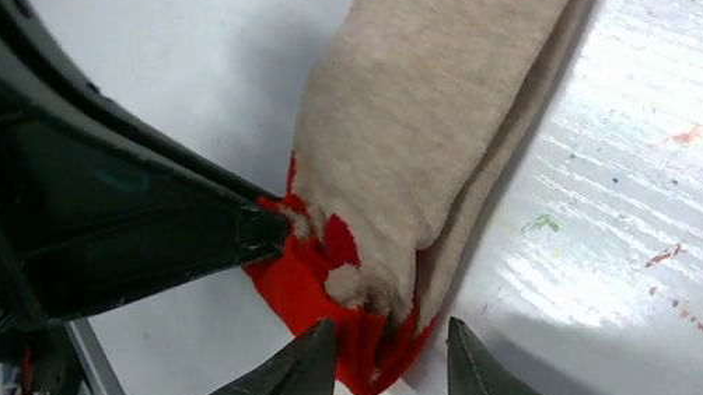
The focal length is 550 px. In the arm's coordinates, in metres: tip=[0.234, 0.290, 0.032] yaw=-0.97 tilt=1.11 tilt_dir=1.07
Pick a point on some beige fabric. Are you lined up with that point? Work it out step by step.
Beige fabric: pixel (427, 88)
Going straight down, the gripper lands at: (427, 332)
Gap right in the picture ~ 0.005 m
Gap up in the picture ~ 0.069 m
Picture right, in the arm's axes = (cos(yaw), sin(yaw)) = (cos(-0.97), sin(-0.97)) = (0.565, -0.825)
Picture up, in the arm's axes = (-sin(yaw), cos(yaw)) = (0.825, 0.565)
Move = gap right * picture right + gap up * picture up = 0.005 * (0.565, -0.825) + 0.069 * (0.825, 0.565) = (0.060, 0.035) m
New position = tip + move = (0.234, 0.290) + (0.060, 0.035) = (0.294, 0.325) m
Distance to move = sqrt(0.060**2 + 0.035**2) = 0.069 m
Lined up (within 0.02 m)? 0.069 >= 0.02, so no
